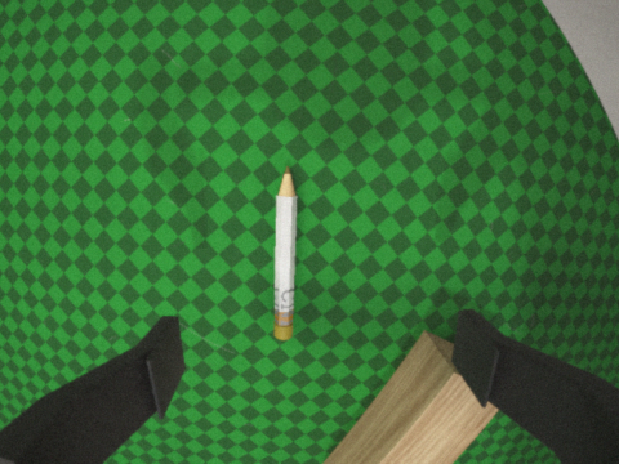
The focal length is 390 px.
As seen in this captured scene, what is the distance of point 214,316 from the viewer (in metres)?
0.20

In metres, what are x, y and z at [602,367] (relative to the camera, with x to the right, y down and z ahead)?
(0.228, 0.105, 0.232)

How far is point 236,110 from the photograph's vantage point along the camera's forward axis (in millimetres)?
181

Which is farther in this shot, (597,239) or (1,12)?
(597,239)

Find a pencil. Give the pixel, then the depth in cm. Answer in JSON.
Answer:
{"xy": [285, 258], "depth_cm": 18.9}

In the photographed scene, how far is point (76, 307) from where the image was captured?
0.654 ft

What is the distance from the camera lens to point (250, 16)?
0.17m

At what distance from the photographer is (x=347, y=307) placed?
0.678ft

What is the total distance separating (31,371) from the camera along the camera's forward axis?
0.21 metres

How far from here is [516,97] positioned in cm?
18.6

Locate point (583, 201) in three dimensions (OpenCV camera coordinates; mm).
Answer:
(170, -19, 201)

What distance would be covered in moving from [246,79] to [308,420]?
0.650ft

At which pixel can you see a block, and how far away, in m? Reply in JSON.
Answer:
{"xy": [417, 413], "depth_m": 0.176}

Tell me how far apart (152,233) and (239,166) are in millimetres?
58

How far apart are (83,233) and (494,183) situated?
226 mm

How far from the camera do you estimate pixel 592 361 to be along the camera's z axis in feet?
0.75

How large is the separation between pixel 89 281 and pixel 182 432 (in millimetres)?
113
